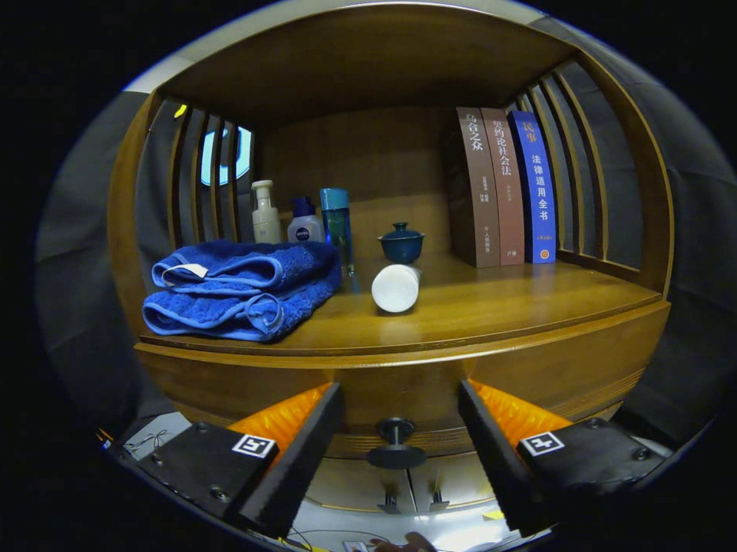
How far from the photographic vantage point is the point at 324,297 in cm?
24.5

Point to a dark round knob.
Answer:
(395, 443)

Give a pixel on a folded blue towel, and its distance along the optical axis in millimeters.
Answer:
(242, 290), 177 millimeters

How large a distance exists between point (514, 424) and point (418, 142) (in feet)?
1.675

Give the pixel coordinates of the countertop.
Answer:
(503, 307)

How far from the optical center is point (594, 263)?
0.219 meters

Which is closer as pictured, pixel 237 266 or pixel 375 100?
pixel 237 266

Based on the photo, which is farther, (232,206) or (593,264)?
(232,206)

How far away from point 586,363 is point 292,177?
0.555 m

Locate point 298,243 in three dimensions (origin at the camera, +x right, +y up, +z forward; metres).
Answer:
(-0.079, 0.042, 0.272)

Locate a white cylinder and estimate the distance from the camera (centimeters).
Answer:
(396,287), 18.2 centimeters

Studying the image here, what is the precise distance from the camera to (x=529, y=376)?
0.124 m

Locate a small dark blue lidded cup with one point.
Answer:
(401, 243)

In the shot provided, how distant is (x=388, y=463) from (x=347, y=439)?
0.059m

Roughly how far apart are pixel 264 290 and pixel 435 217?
1.224ft

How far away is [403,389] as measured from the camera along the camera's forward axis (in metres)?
0.134

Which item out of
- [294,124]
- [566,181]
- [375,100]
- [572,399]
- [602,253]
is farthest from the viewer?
[294,124]

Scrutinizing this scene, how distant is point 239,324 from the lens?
6.69 inches

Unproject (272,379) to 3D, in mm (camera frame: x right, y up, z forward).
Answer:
(-64, -75, 142)

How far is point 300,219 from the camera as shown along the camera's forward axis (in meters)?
0.374

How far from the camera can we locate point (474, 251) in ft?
1.027

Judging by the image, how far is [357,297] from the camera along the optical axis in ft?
0.817
